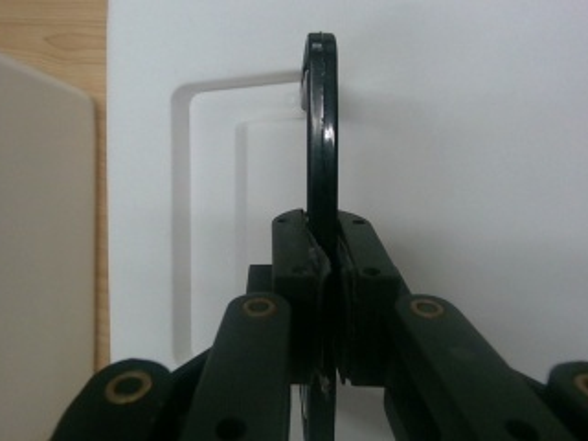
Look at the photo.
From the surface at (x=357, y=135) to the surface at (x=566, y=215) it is 10 cm.
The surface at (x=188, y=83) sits 21 cm from the camera.
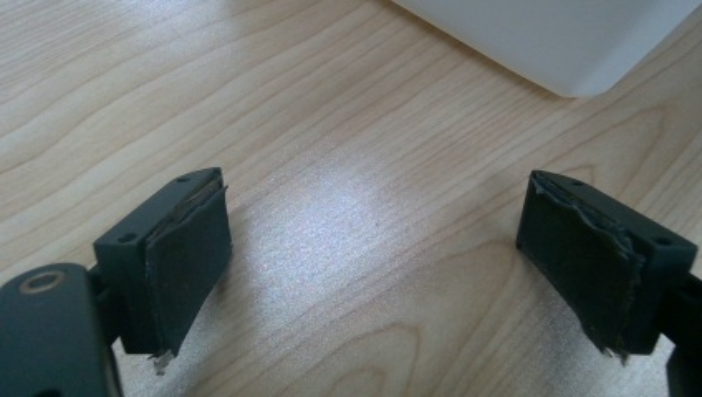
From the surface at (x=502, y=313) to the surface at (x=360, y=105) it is 8 cm.
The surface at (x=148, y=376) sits 8 cm from the camera.
